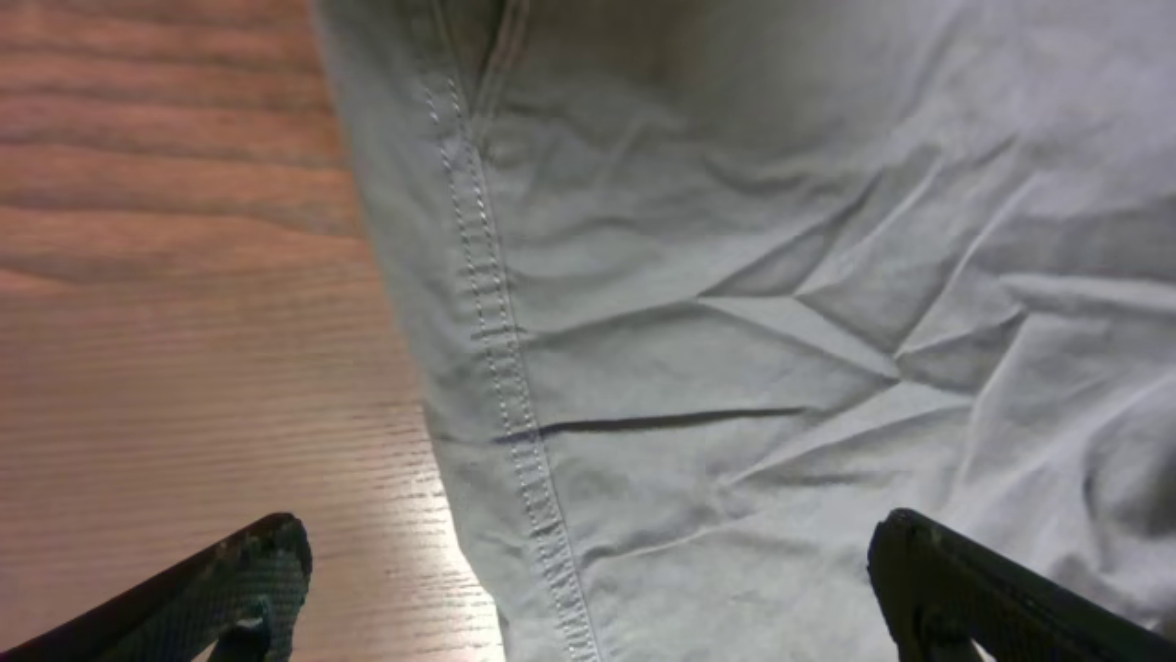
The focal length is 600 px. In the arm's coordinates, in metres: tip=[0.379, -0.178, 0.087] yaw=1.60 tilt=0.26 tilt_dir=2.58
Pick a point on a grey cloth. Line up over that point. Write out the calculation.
Grey cloth: pixel (774, 228)
Where the gripper would land: (547, 367)
Offset right in the image ~ 0.071 m
Offset up in the image ~ 0.043 m
Image right, in the arm's axes = (cos(yaw), sin(yaw)) = (cos(1.60), sin(1.60)) = (-0.029, 1.000)
Image up, in the arm's axes = (-sin(yaw), cos(yaw)) = (-1.000, -0.029)
Move = offset right * image right + offset up * image up = 0.071 * (-0.029, 1.000) + 0.043 * (-1.000, -0.029) = (-0.045, 0.070) m
Target = tip + move = (0.379, -0.178) + (-0.045, 0.070) = (0.334, -0.108) m
Distance to move = sqrt((-0.045)**2 + 0.070**2) = 0.083 m
Lined up before moving (within 0.02 m)? 0.083 >= 0.02, so no
